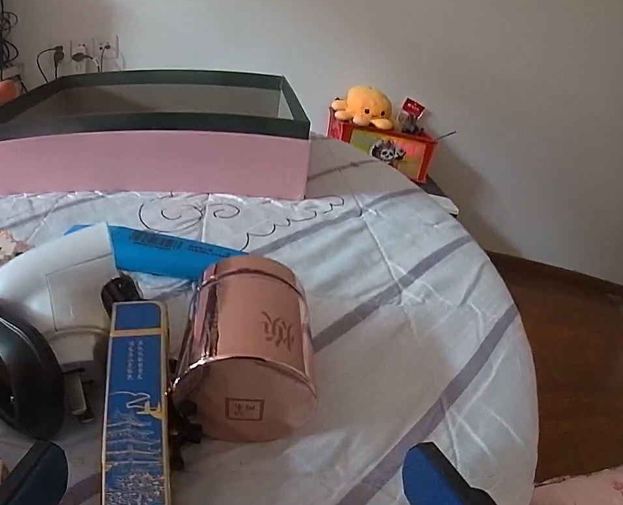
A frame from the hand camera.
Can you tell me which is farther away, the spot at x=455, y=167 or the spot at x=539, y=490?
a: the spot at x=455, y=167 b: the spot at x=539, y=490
a
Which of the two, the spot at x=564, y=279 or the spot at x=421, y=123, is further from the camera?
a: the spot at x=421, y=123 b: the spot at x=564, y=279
b
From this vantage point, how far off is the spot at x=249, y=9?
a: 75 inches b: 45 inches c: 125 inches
b
